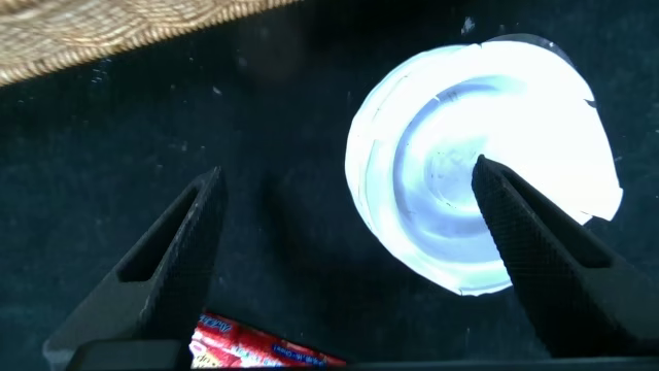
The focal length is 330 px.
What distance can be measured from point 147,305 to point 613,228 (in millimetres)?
214

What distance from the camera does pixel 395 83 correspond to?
0.415 feet

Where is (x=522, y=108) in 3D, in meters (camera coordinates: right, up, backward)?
(0.079, 0.030, -0.131)

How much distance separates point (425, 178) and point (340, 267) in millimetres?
63

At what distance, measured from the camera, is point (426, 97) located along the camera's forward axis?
12.5cm

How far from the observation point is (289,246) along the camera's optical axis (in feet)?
0.544

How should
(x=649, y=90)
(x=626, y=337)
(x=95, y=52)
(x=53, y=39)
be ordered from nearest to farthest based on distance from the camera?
(x=626, y=337) < (x=53, y=39) < (x=95, y=52) < (x=649, y=90)

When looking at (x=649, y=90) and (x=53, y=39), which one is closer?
(x=53, y=39)

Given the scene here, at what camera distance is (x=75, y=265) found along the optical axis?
0.163 meters

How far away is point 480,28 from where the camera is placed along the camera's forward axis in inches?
5.86

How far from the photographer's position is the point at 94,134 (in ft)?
0.494

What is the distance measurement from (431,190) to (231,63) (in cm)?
10.4

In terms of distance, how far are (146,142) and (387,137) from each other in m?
0.109

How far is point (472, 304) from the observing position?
17.8 cm

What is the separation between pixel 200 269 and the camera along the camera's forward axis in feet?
0.325

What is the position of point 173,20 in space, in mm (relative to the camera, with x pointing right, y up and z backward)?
(-58, 64, -128)

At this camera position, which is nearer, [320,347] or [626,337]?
[626,337]

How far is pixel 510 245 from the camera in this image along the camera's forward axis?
0.323 ft

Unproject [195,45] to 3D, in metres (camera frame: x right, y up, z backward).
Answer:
(-0.056, 0.060, -0.144)

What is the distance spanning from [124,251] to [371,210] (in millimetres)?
124

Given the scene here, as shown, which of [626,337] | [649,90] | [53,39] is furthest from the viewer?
[649,90]

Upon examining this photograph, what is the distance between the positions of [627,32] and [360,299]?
0.178 metres

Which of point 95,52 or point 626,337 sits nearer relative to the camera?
point 626,337
